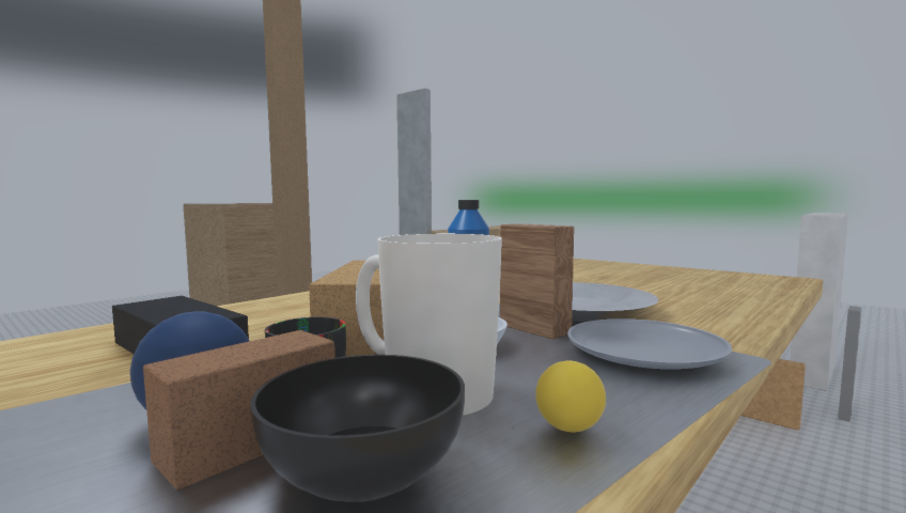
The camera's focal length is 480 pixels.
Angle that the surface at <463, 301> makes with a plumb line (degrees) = 2°
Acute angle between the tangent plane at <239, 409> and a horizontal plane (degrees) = 90°
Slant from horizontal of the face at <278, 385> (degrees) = 86°
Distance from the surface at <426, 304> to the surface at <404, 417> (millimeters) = 65 mm
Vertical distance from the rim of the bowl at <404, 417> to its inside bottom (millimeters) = 36 mm
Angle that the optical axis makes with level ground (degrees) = 7°
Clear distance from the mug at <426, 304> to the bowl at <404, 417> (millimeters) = 15 mm
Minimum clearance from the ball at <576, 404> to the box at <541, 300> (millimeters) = 161 mm
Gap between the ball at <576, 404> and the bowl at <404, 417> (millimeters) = 54 mm
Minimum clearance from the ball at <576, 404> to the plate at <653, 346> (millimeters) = 87 mm
